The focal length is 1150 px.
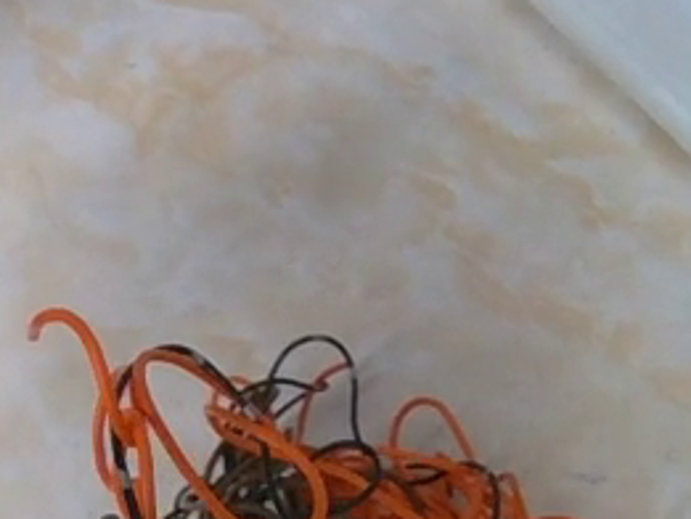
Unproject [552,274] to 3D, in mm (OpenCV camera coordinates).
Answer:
(53, 5, 313)

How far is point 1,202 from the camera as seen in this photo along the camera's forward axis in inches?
13.64

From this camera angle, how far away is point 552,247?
0.315 metres

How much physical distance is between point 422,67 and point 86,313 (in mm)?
119

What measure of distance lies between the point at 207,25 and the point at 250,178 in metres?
0.052

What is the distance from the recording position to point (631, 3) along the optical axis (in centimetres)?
28.9

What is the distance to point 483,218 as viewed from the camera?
1.052 ft

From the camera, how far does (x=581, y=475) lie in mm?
296

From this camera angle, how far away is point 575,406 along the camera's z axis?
301 mm

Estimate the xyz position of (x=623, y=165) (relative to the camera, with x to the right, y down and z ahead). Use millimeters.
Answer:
(72, -24, 319)

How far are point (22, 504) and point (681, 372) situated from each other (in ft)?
0.596

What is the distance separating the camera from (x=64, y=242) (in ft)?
1.112

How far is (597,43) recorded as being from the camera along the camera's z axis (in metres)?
0.296

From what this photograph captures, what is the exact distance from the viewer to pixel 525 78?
33.0 cm

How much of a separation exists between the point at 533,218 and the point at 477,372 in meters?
0.044

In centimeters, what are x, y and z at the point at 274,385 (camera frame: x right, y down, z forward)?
(-2.0, 3.4, 30.6)
